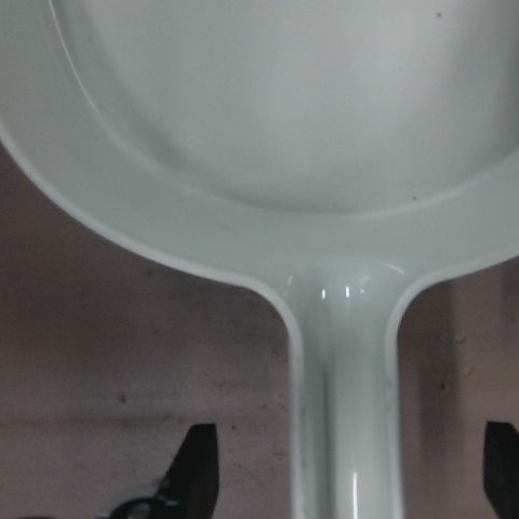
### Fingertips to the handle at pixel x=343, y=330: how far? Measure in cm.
4.1 cm.

